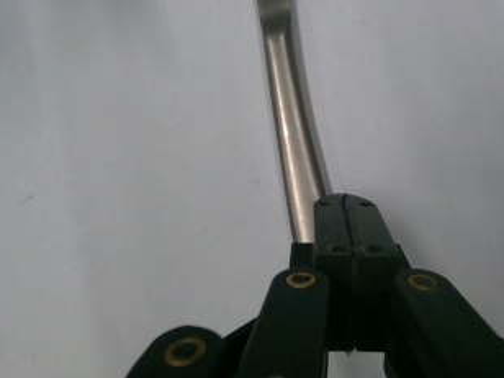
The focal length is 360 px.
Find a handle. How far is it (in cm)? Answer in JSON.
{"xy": [292, 123], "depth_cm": 12.0}
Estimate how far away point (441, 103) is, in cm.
11.7
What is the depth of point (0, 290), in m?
0.124
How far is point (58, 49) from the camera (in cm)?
13.5
